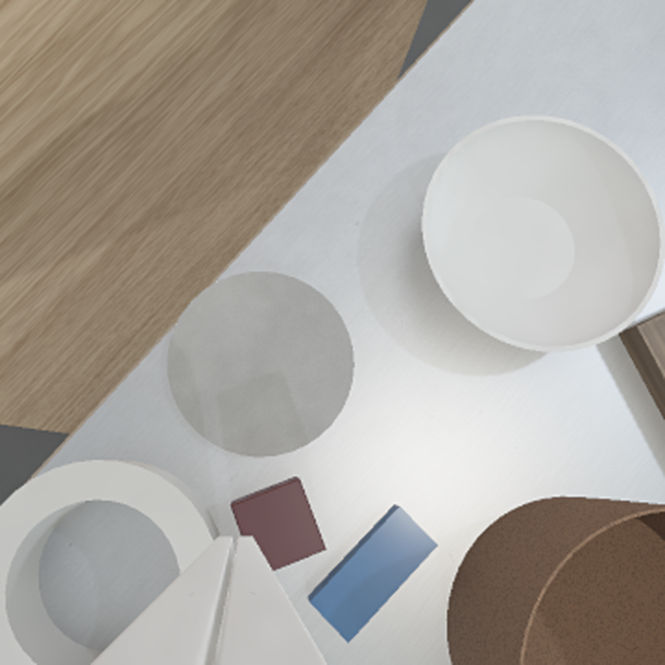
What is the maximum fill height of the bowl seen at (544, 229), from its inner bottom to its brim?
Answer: 2.9 cm
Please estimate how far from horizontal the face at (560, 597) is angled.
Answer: 0 deg
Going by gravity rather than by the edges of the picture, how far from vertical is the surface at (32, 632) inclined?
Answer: 0 deg
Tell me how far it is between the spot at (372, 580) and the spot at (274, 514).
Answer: 6.3 cm
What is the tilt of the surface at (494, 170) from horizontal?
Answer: 37 deg
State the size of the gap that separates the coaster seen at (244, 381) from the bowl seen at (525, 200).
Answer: 5.4 cm
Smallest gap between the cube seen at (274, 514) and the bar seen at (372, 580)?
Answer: 1.5 cm
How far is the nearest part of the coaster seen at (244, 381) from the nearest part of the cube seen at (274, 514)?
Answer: 1.3 cm
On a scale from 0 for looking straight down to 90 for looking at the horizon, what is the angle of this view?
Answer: 12 deg
